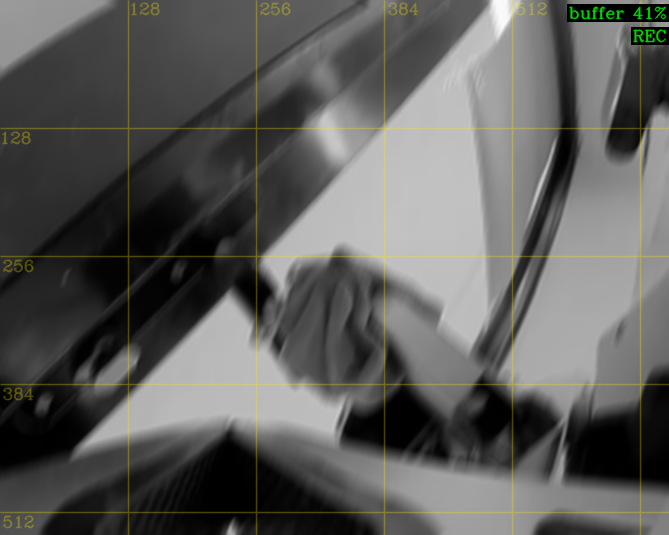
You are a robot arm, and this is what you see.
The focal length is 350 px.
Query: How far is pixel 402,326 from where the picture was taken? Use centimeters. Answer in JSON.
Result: {"estimate_cm": 21.8}
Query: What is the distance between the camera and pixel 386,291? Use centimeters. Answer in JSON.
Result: {"estimate_cm": 22.5}
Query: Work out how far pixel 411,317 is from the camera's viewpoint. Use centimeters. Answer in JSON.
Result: {"estimate_cm": 22.0}
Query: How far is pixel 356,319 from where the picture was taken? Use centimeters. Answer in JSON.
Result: {"estimate_cm": 21.1}
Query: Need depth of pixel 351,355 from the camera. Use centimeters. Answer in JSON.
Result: {"estimate_cm": 20.9}
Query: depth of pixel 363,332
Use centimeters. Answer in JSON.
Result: {"estimate_cm": 20.9}
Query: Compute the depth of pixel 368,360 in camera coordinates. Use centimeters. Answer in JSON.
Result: {"estimate_cm": 21.0}
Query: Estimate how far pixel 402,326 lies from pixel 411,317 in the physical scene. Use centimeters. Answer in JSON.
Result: {"estimate_cm": 0.8}
